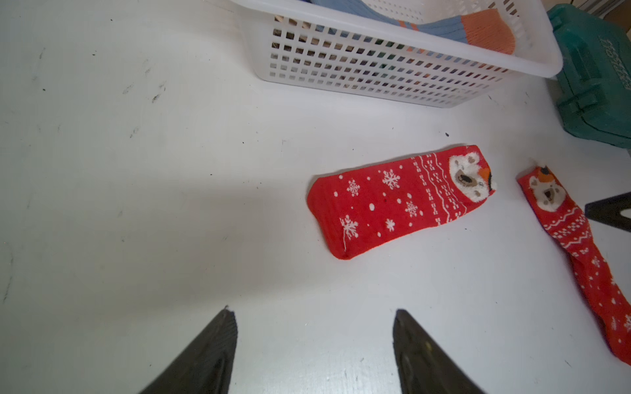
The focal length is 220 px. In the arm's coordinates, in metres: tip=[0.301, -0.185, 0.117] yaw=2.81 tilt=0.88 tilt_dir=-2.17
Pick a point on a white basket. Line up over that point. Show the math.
White basket: pixel (316, 47)
Where the gripper would land: (277, 302)
Offset right in the image: about 0.011 m
Offset up in the image: about 0.191 m
Image right, in the arm's axes = (cos(yaw), sin(yaw)) = (cos(2.81), sin(2.81)) = (-0.946, 0.326)
Image up, in the arm's axes = (-sin(yaw), cos(yaw)) = (-0.326, -0.946)
Move = offset right * image right + offset up * image up = 0.011 * (-0.946, 0.326) + 0.191 * (-0.326, -0.946) = (-0.073, -0.177) m
Target = tip + move = (0.301, -0.185) + (-0.073, -0.177) = (0.228, -0.362) m
Length of the move = sqrt((-0.073)^2 + (-0.177)^2) = 0.191 m
Lined up already (within 0.02 m)? 0.191 >= 0.02, so no
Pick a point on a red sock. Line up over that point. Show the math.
Red sock: pixel (378, 203)
Where the gripper would land: (277, 302)
Offset right in the image: about 0.100 m
Offset up in the image: about 0.090 m
Image right, in the arm's axes = (cos(yaw), sin(yaw)) = (cos(2.81), sin(2.81)) = (-0.946, 0.326)
Image up, in the arm's axes = (-sin(yaw), cos(yaw)) = (-0.326, -0.946)
Move = offset right * image right + offset up * image up = 0.100 * (-0.946, 0.326) + 0.090 * (-0.326, -0.946) = (-0.124, -0.053) m
Target = tip + move = (0.301, -0.185) + (-0.124, -0.053) = (0.177, -0.238) m
Length of the move = sqrt((-0.124)^2 + (-0.053)^2) = 0.135 m
Lined up already (within 0.02 m)? 0.135 >= 0.02, so no
